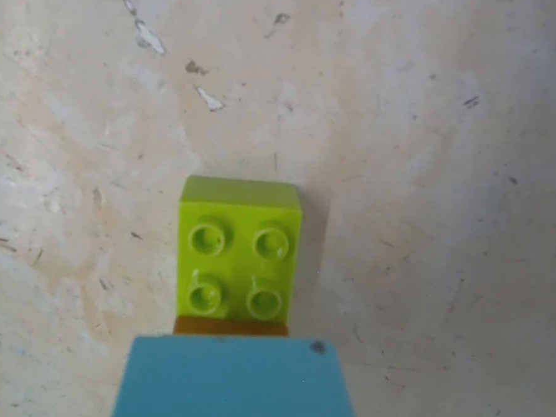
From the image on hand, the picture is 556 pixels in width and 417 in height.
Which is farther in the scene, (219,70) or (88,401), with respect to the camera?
(88,401)

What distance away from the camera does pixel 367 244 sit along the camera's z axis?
5.38 inches

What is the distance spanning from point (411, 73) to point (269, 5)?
1.67 inches

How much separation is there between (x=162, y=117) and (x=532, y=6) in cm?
10.2

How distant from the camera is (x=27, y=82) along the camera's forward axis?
0.358 ft

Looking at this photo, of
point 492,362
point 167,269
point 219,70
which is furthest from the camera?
point 492,362

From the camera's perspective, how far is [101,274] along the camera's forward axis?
0.440ft

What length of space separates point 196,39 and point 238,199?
0.138 ft

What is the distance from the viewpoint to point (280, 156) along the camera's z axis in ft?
0.404

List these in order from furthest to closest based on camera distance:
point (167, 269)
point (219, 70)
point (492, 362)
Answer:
1. point (492, 362)
2. point (167, 269)
3. point (219, 70)

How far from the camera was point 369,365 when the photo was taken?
0.510ft

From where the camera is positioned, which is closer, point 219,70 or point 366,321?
point 219,70

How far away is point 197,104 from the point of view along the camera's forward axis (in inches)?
4.55

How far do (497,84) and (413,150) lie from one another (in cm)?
2.7

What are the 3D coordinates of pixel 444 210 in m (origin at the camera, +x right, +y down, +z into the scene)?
(0.050, 0.000, 0.134)

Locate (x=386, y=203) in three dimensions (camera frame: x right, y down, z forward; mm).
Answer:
(32, -2, 132)

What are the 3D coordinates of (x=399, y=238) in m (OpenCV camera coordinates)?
(0.037, 0.008, 0.137)

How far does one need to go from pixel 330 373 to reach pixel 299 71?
0.074 m

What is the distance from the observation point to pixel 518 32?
116 mm

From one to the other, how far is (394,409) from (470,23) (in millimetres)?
124

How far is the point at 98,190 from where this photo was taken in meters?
0.123

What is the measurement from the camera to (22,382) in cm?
14.9

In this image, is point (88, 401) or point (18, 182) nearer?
point (18, 182)
